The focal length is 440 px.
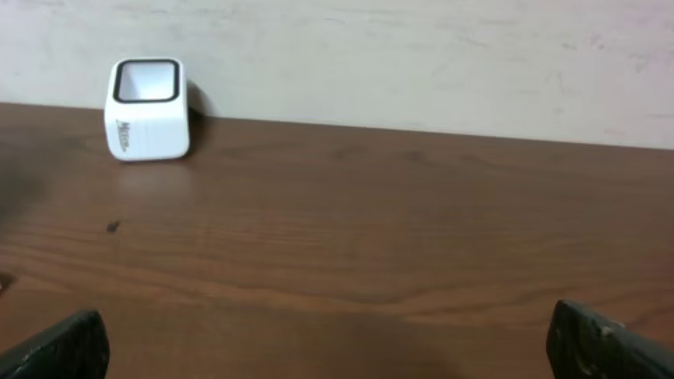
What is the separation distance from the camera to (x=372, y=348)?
294 mm

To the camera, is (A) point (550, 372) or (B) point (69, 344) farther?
(A) point (550, 372)

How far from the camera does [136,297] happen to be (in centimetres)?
31.7

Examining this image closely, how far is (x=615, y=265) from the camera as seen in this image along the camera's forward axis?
38.9cm

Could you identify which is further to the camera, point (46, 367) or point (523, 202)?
point (523, 202)

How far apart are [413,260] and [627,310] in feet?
0.54

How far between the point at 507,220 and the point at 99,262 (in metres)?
0.37

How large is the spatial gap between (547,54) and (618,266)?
0.944 ft

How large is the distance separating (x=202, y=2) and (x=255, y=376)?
45.6 centimetres

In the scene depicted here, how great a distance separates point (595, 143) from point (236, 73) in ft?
1.64

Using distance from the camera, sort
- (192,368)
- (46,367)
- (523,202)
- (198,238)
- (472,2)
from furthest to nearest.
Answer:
(472,2), (523,202), (198,238), (192,368), (46,367)

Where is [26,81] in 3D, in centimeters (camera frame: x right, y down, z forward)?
(-44.2, -15.4, 59.8)

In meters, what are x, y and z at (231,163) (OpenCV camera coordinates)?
(-0.122, -0.030, 0.500)

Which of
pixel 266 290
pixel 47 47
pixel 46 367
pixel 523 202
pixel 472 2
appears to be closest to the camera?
pixel 46 367

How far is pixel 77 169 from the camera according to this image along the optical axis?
0.47m

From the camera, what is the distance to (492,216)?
1.448ft

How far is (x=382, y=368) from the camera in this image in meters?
0.28

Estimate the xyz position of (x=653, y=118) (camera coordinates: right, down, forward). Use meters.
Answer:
(0.419, -0.095, 0.592)

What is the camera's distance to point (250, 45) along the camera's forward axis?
561 millimetres

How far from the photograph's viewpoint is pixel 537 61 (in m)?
0.56

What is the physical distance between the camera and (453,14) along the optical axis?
20.94 inches

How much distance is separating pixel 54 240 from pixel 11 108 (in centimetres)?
35.4

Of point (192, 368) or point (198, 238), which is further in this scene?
point (198, 238)
